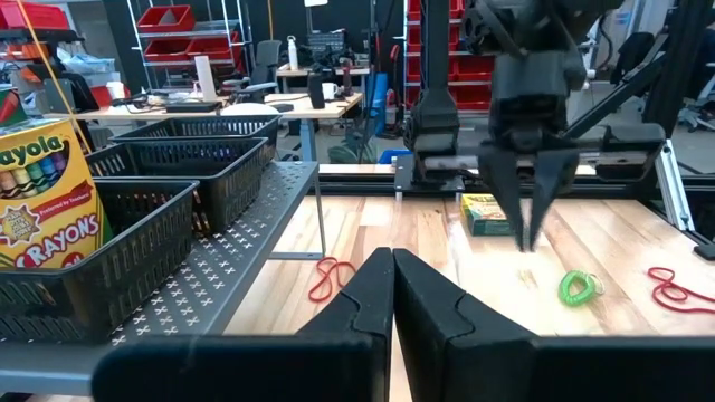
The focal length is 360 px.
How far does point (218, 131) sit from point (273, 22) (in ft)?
11.91

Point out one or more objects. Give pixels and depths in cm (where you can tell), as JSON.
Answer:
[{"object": "crayon box", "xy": [46, 195], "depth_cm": 20.6}, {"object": "baskets", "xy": [133, 212]}, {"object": "stand", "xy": [212, 278], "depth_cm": 23.2}]

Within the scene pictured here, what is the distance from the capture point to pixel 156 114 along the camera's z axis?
6.075 ft

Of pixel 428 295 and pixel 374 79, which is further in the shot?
pixel 374 79

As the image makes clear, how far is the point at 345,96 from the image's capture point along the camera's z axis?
2.24 m

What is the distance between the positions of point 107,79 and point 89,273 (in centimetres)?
258.6

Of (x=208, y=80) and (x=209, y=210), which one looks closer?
(x=209, y=210)

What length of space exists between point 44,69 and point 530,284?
267.0 centimetres

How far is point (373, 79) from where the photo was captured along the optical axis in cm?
341.1

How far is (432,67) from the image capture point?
57.4 centimetres

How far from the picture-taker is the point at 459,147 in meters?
0.33

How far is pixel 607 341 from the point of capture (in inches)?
1.41

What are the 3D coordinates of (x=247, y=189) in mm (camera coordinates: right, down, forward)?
(-99, -13, 318)

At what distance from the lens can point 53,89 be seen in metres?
2.01

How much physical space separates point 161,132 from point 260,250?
26.7 centimetres

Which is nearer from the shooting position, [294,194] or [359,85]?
[294,194]

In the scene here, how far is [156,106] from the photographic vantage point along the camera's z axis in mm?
2011

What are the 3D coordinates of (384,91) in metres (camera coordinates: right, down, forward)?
(0.233, -1.080, 3.445)
